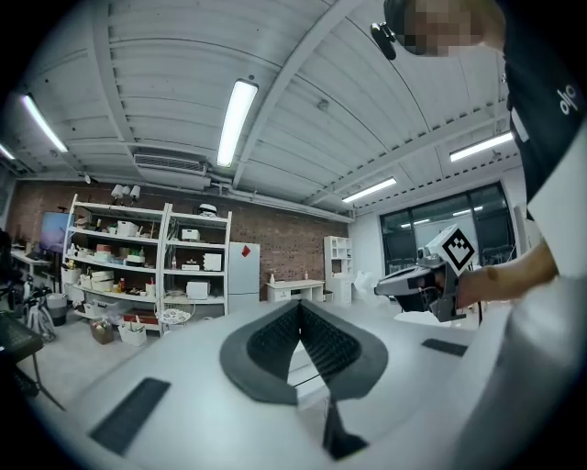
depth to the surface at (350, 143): 1.8m
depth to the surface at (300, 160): 2.2m
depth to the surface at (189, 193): 2.3m
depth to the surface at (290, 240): 3.4m
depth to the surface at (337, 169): 2.4m
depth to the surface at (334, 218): 4.2m
